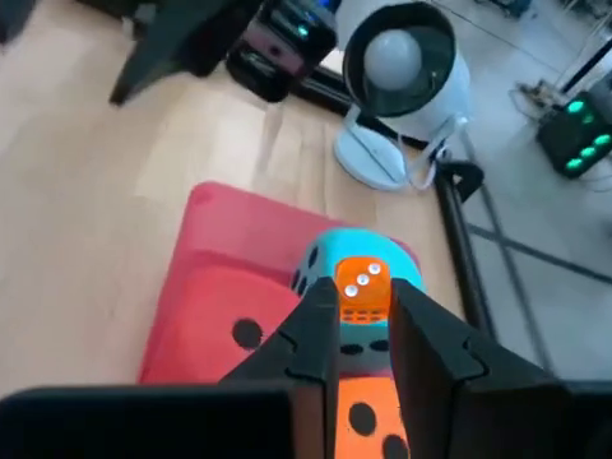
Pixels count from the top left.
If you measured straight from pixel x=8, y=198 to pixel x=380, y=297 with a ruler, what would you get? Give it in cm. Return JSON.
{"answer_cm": 30.6}
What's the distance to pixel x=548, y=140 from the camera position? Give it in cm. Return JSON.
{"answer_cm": 306.7}
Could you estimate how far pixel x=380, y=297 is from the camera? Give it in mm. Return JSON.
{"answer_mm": 103}
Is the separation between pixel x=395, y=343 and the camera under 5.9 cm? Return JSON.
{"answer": false}
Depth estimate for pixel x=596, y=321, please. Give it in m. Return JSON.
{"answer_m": 1.969}
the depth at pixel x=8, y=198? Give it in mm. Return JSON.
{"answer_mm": 302}
